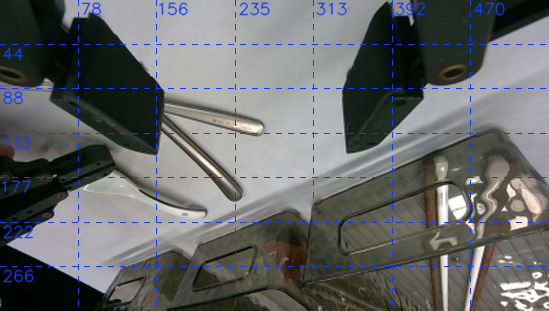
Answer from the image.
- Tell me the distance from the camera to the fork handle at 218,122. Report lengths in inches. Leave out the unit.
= 8
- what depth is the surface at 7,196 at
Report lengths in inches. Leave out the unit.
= 8
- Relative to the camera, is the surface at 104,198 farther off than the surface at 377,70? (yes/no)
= Yes
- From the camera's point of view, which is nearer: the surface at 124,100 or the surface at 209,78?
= surface at 124,100
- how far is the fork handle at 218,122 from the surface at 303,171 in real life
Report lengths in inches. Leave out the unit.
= 3
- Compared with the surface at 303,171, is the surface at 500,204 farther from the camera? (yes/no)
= No
